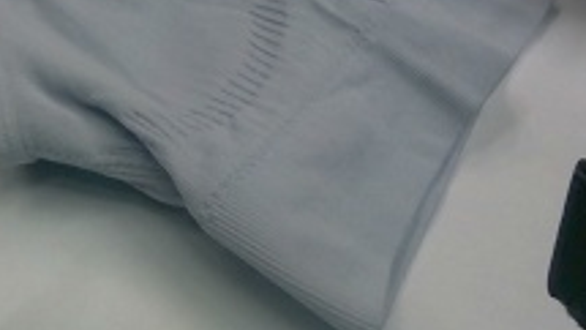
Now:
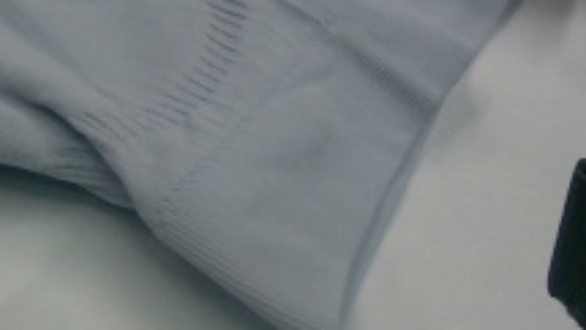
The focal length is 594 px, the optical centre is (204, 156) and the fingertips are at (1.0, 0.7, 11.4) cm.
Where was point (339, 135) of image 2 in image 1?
[379, 137]
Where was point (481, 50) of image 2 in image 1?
[519, 58]
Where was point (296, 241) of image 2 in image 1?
[339, 237]
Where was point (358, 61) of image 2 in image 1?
[397, 67]
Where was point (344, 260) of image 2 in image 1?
[387, 257]
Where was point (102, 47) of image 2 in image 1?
[148, 53]
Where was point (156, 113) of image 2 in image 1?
[202, 114]
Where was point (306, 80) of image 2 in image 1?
[347, 85]
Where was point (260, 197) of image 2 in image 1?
[304, 195]
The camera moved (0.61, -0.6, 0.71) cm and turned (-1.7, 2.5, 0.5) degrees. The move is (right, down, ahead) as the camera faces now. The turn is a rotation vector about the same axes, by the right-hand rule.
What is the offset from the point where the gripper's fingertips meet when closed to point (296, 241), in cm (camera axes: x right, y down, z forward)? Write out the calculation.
Same point in image 1: (339, 237)
Lens distortion: small
Corrected for the turn = (339, 237) rotated by (1.7, -2.5, -0.5) degrees = (312, 217)
Shift in y = 217 - 241 = -24 px
Pixels from centre = 217 - 156 = 61 px
Depth = (focal length × move down - pixels from centre × move ahead) / shift = (594 × (-0.6) - 61 × 0.71) / (-24) = (-356.4 - 43.31) / (-24) = -399.71 / (-24) = 16.7 cm
Right of the camera = (x - centre x) × depth / focal length = (296 - 204) × 16.7 / 594 = 2.6 cm
Down from the camera = (y - centre y) × depth / focal length = (241 - 156) × 16.7 / 594 = 2.4 cm
Offset = (right, down, depth) - fingertips = (2.6, 2.4, 16.7) - (1.0, 0.7, 11.4) = (1.6, 1.7, 5.3) cm
Would the fingertips close on that exact spot? no
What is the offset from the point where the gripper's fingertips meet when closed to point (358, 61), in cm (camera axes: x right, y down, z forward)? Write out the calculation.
Same point in image 1: (397, 67)
Lens distortion: small
Corrected for the turn = (397, 67) rotated by (1.7, -2.5, -0.5) degrees = (369, 49)
Shift in y = 49 - 61 = -12 px
Pixels from centre = 49 - 156 = -107 px
Depth = (focal length × move down - pixels from centre × move ahead) / shift = (594 × (-0.6) - (-107) × 0.71) / (-12) = (-356.4 - (-75.97)) / (-12) = -280.43 / (-12) = 23.4 cm
Right of the camera = (x - centre x) × depth / focal length = (358 - 204) × 23.4 / 594 = 6.1 cm
Down from the camera = (y - centre y) × depth / focal length = (61 - 156) × 23.4 / 594 = -3.7 cm
Offset = (right, down, depth) - fingertips = (6.1, -3.7, 23.4) - (1.0, 0.7, 11.4) = (5.1, -4.4, 12.0) cm
Would the fingertips close on that exact spot? no
